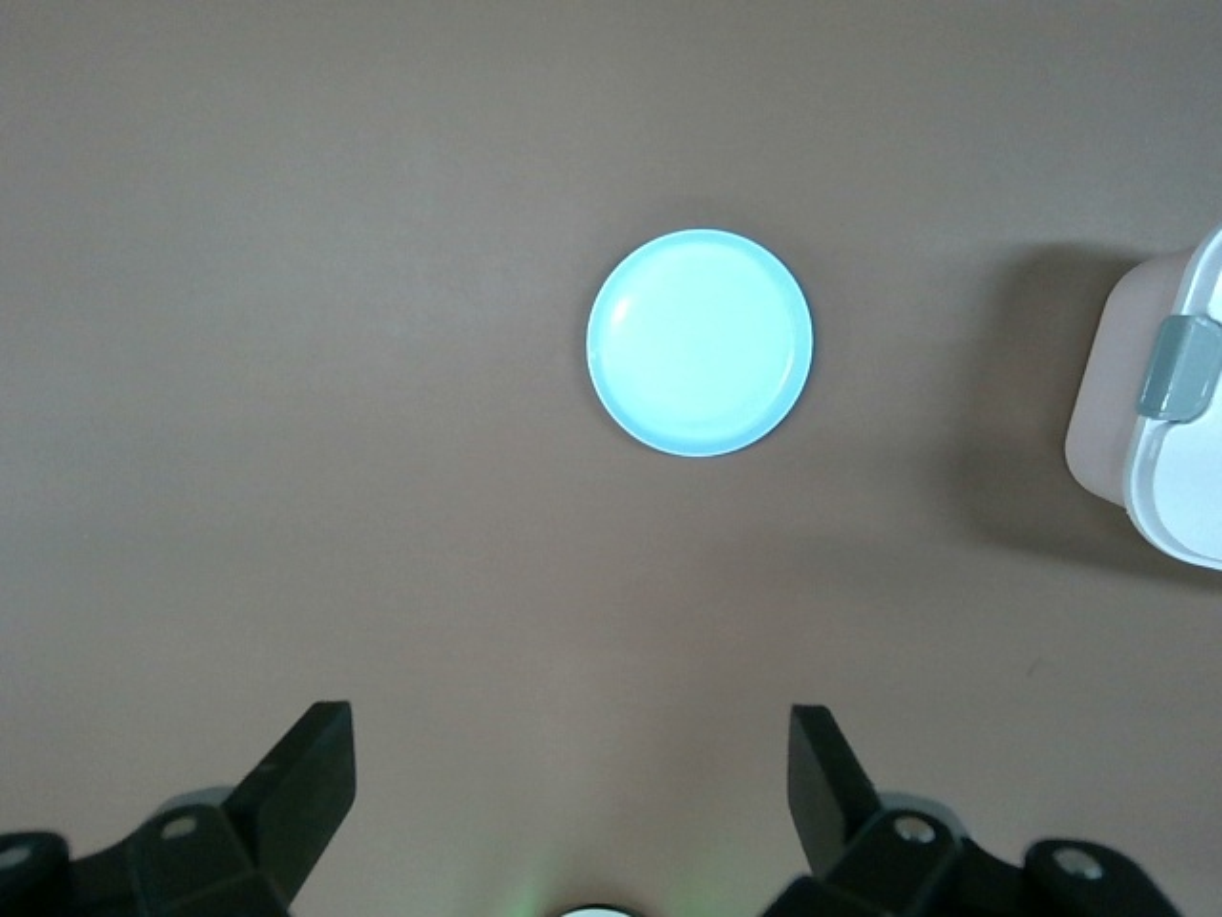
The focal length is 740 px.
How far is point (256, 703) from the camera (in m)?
0.716
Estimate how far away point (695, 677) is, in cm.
67.7
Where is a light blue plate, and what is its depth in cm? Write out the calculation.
Location: (701, 333)
Edges: (587, 342), (812, 342)
Apparent span = 812 - 587 = 225 px
Actual span ≈ 18.6 cm
Depth = focal length × actual span / apparent span = 740 × 18.6 / 225 = 61.2 cm
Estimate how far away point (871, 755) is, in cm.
67.6
